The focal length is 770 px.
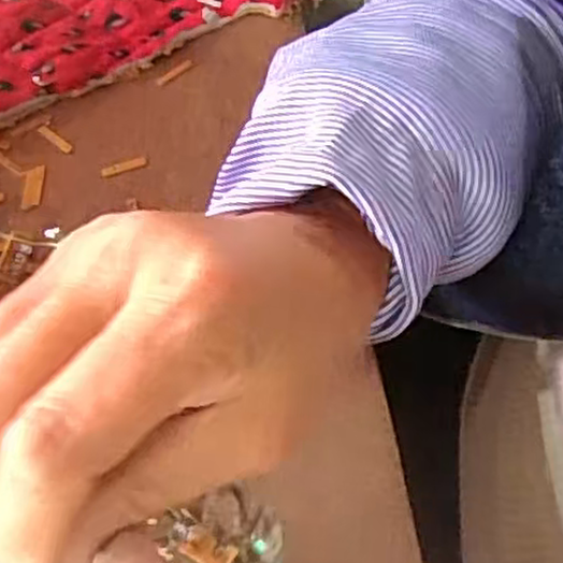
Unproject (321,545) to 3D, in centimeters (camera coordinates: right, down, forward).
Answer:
(1.5, 9.5, 30.5)

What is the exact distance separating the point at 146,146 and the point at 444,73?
0.176 m

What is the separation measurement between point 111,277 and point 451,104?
0.436ft

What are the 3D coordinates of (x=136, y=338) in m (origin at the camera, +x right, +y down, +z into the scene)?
(-0.031, 0.011, 0.167)

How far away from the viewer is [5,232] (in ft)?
1.170

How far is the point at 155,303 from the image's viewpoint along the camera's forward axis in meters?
0.171

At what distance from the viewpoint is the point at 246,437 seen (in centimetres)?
20.0

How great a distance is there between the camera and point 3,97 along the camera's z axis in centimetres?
38.2

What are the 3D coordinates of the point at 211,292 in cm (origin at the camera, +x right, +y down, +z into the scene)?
(-1.6, 0.2, 17.3)

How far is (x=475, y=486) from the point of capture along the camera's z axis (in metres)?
0.483

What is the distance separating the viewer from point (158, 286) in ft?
0.571

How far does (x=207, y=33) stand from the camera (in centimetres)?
41.0

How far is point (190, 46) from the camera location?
1.335ft

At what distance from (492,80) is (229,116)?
0.171m

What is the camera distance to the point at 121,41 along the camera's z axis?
40.2cm
